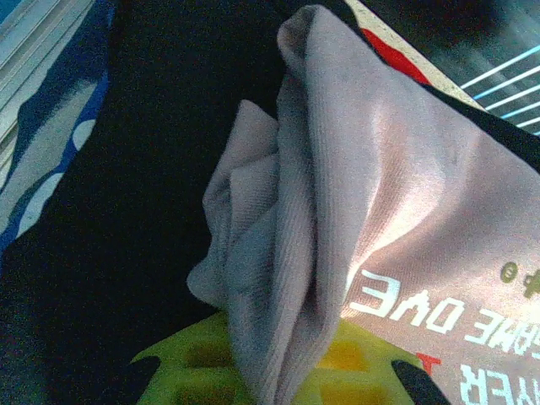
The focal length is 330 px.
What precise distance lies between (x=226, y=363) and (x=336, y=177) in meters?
0.046

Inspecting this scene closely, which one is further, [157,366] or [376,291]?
[376,291]

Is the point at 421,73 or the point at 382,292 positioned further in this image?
the point at 421,73

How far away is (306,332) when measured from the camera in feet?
0.206

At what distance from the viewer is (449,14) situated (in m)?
0.262

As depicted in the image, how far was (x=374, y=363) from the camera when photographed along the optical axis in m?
0.062

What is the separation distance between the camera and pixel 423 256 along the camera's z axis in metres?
0.105

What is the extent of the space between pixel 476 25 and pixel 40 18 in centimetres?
31.2

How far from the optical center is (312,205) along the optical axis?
68 mm

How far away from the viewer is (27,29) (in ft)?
0.632

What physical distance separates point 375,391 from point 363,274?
0.147 feet

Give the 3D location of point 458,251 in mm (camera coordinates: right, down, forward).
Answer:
(62, 16, 107)

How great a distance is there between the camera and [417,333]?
10.7 centimetres

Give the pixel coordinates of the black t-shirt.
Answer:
[101, 219]

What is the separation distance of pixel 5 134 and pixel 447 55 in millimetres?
339

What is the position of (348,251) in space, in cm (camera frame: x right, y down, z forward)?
(1.5, 1.0, 6.5)

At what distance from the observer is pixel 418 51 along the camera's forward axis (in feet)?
0.979

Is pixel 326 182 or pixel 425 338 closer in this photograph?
pixel 326 182
